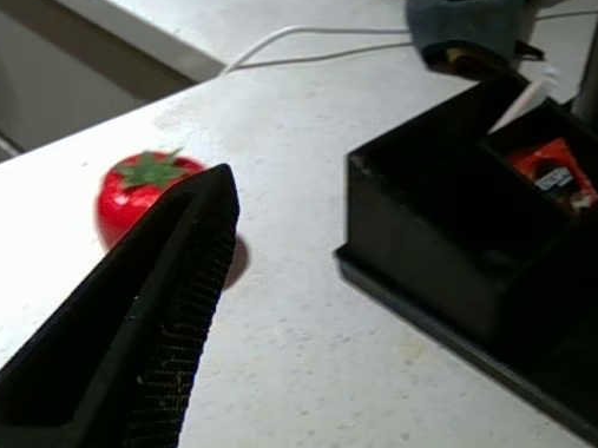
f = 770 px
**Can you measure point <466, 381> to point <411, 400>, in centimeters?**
I'd say 3.5 cm.

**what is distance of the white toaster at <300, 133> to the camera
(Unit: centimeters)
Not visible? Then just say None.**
None

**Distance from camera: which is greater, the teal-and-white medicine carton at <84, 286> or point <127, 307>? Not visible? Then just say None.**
None

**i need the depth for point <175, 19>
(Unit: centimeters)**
77.6 cm or so.

